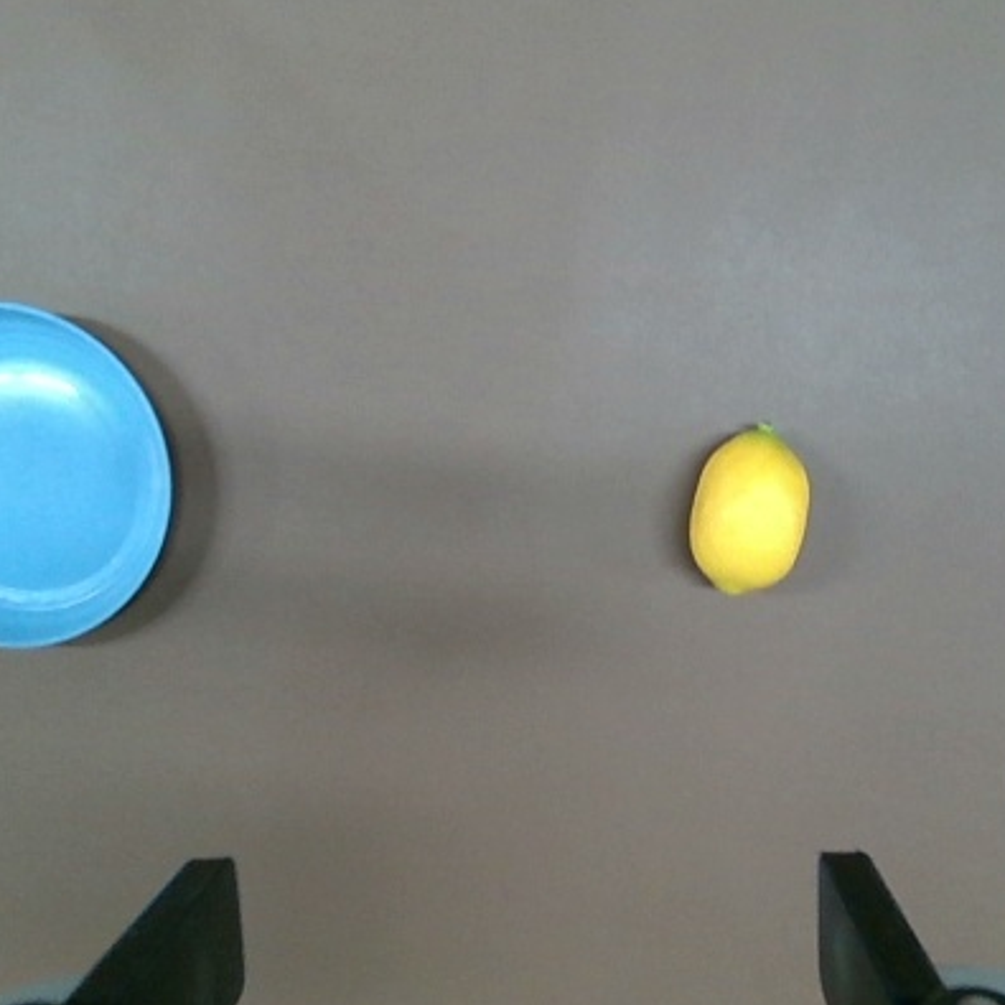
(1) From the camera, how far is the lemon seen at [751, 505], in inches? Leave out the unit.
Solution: 20.3
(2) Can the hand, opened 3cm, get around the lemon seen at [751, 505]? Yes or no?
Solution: No
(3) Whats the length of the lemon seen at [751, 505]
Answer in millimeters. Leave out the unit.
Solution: 85
